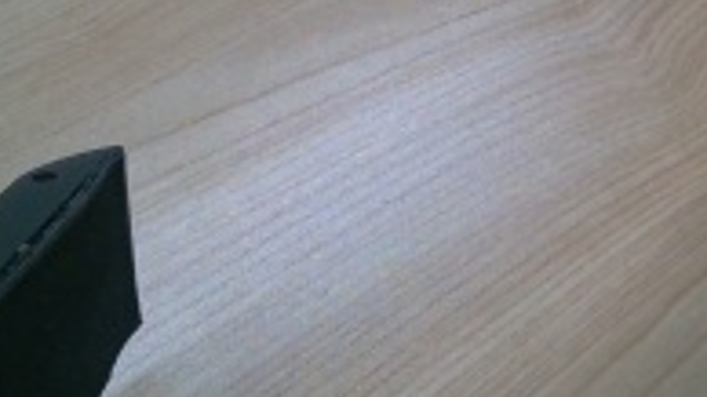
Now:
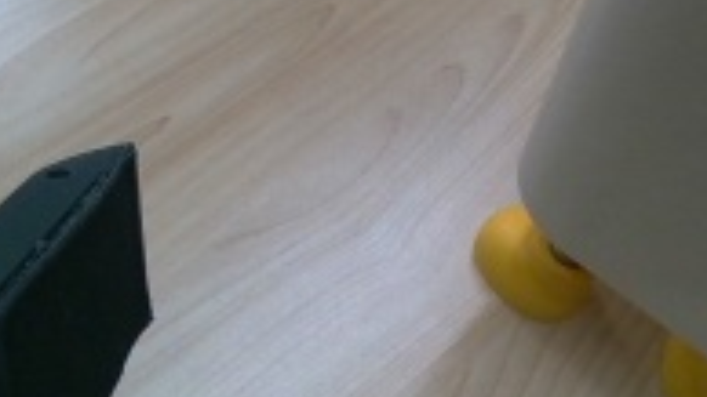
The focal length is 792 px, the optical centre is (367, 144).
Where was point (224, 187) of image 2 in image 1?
out of view
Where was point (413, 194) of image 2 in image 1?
out of view
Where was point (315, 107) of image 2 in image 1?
out of view
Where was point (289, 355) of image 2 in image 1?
[471, 161]
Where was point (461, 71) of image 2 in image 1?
out of view
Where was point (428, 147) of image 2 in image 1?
out of view
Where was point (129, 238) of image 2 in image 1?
on the gripper
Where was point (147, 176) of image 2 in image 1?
out of view
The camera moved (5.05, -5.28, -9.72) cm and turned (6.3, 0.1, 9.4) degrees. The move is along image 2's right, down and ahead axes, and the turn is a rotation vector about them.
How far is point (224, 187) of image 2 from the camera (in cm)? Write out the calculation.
In image 1: out of view, so can't triangulate
Depth ≈ 30.3 cm
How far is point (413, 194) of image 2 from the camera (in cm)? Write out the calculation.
In image 1: out of view, so can't triangulate
Depth ≈ 31.3 cm
